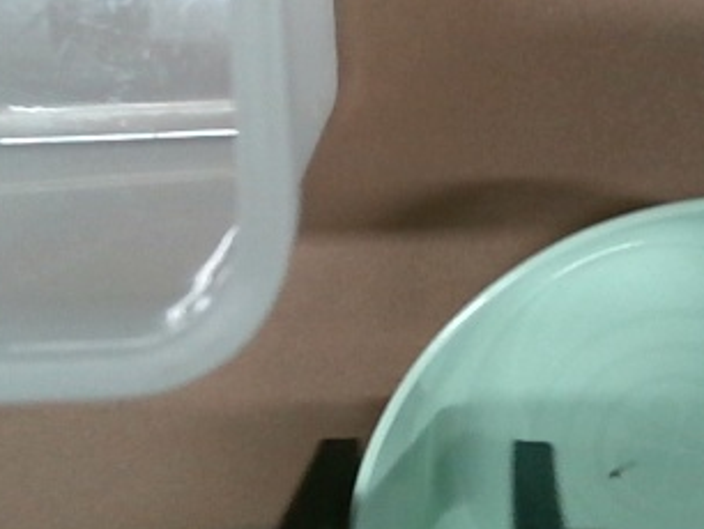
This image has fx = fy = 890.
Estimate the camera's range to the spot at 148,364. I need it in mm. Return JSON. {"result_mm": 76}
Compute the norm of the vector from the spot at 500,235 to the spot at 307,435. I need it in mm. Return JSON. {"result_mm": 56}
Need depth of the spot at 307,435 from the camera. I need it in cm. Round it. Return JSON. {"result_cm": 18}
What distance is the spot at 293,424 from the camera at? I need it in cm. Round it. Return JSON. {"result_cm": 18}
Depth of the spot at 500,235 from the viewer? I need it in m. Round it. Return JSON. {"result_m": 0.17}
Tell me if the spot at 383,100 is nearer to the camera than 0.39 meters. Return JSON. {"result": true}
